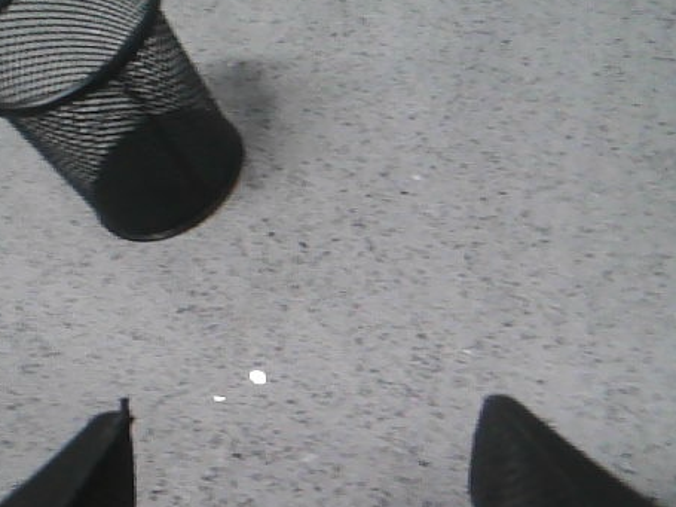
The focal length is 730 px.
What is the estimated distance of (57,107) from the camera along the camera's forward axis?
26.5 cm

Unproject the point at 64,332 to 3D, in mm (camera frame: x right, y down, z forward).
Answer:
(-125, 36, 327)

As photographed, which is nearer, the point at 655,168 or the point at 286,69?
the point at 655,168

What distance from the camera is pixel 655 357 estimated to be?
0.832 ft

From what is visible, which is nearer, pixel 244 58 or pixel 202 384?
pixel 202 384

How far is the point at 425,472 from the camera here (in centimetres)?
25.3

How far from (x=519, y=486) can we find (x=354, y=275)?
0.690ft

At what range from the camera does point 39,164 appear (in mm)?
394

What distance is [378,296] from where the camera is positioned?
295mm

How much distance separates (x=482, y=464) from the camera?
10.9 centimetres

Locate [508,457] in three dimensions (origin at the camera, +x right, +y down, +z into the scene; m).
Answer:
(0.023, 0.027, 0.098)

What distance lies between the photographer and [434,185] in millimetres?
317

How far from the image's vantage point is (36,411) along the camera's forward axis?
0.308 m

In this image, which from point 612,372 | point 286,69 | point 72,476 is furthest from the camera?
point 286,69

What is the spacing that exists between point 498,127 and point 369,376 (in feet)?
0.418

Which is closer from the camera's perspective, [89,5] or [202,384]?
[202,384]

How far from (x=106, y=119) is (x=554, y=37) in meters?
0.206

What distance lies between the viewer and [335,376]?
11.06 inches

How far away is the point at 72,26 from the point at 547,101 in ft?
0.708

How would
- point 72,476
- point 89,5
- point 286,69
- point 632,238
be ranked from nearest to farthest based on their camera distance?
point 72,476, point 632,238, point 89,5, point 286,69

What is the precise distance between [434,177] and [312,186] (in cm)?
5.6

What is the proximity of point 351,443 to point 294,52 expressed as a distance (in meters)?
0.217

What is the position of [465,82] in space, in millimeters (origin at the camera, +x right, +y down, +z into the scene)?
(59, -80, 345)
